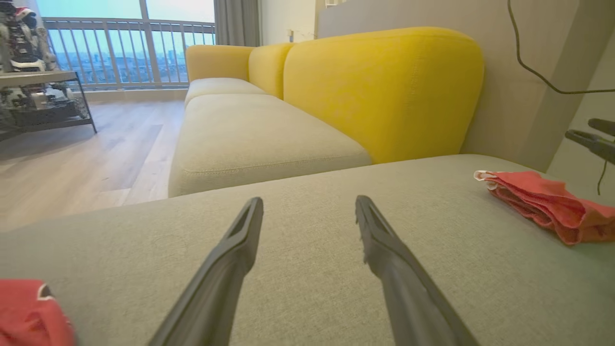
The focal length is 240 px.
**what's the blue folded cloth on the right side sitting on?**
The folded cloth on the right is red, not blue, and it's on the grey-beige cushioned surface.

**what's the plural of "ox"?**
oxen

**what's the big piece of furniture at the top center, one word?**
Sofa

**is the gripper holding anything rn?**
Nothing, the jaws are open and empty

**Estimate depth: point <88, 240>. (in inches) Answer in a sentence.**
I'd say 11 inches.

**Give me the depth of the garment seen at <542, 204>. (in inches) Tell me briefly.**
Roughly 12 inches from the viewpoint.

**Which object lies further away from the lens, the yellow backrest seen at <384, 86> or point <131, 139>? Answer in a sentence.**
Point <131, 139> is farther.

